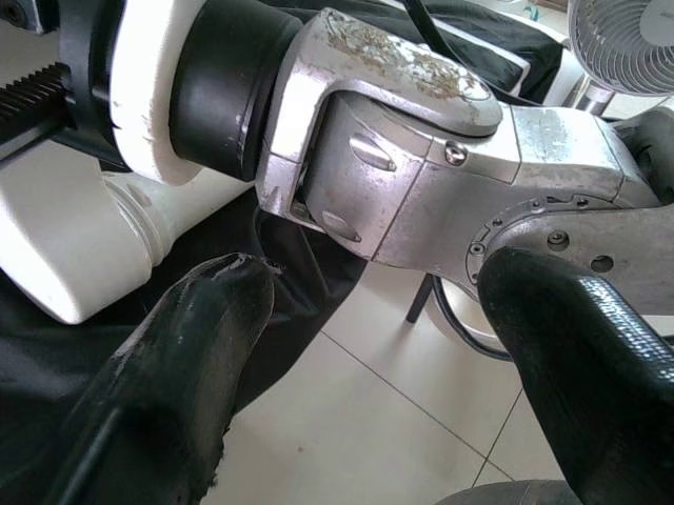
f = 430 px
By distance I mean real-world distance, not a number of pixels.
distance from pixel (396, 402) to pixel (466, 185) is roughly 826 mm
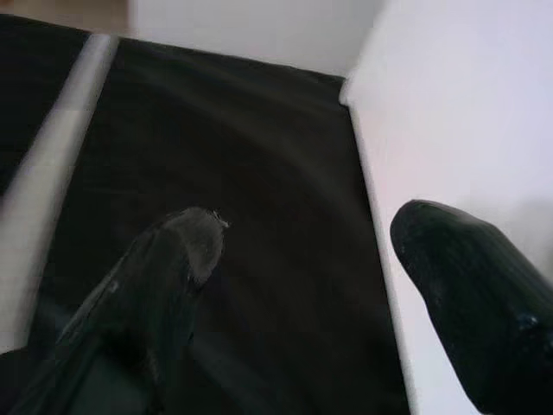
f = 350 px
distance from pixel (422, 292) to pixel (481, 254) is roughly 20 mm
